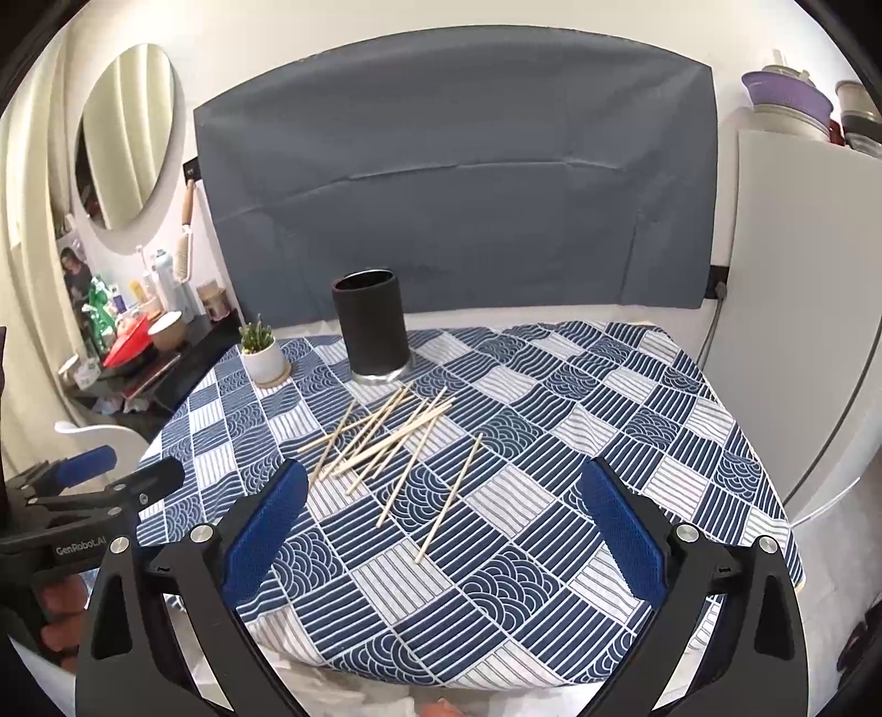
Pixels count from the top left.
- What would you say the width of the black cylindrical holder at (365, 297) is in centimeters?
- 10 centimetres
- What is the direct line distance between the grey cloth at (494, 165) and the black cylindrical holder at (365, 297) in centimeters?
- 36 centimetres
- real length of the black cylindrical holder at (365, 297) in centimeters?
- 19 centimetres
